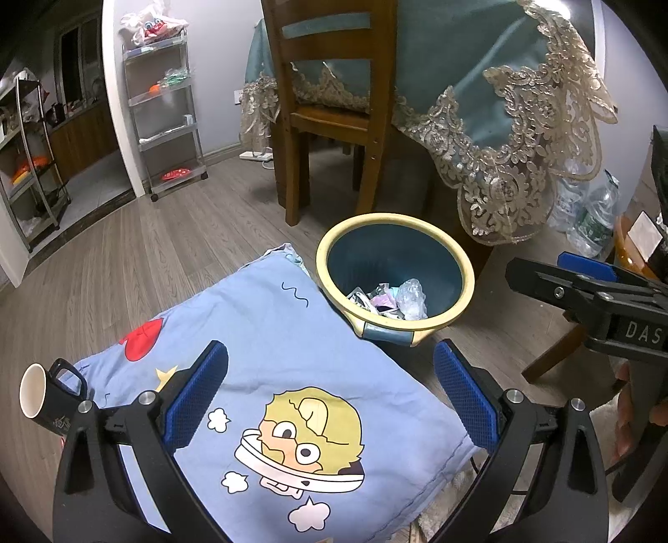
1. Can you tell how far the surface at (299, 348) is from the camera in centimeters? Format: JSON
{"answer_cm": 31.9}
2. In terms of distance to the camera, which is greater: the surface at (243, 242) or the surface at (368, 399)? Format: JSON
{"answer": "surface at (243, 242)"}
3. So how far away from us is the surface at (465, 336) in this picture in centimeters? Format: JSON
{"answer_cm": 59.0}
